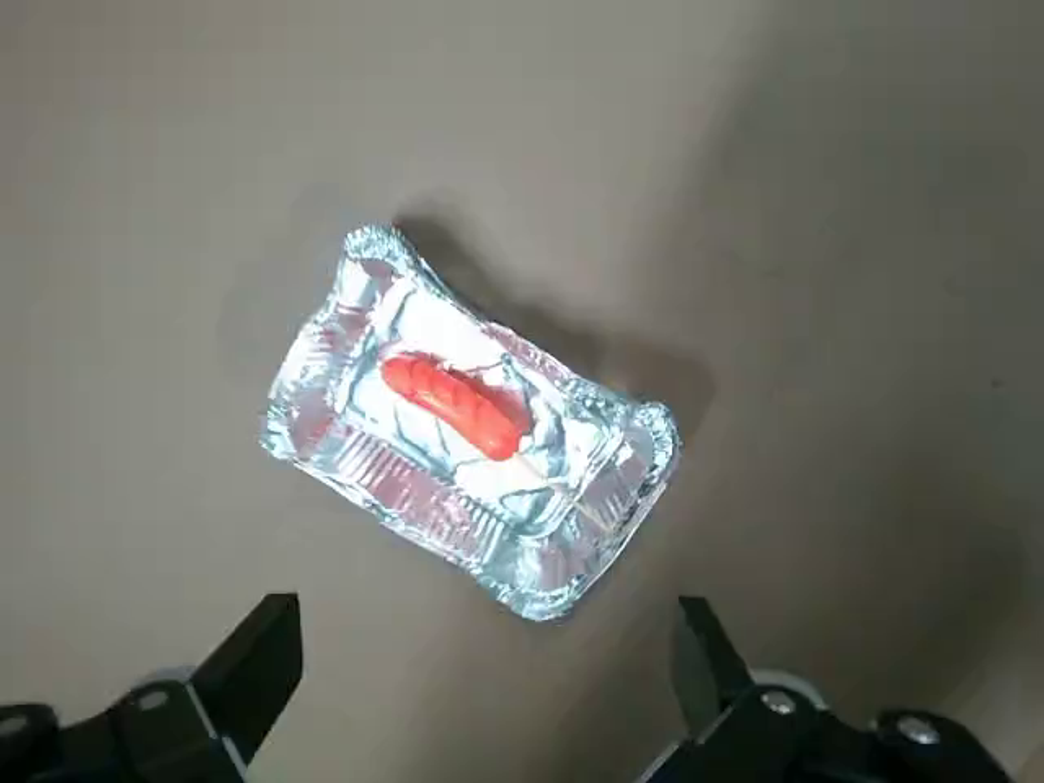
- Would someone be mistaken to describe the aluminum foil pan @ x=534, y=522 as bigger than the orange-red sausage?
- no
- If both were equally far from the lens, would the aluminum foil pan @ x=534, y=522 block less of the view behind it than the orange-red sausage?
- no
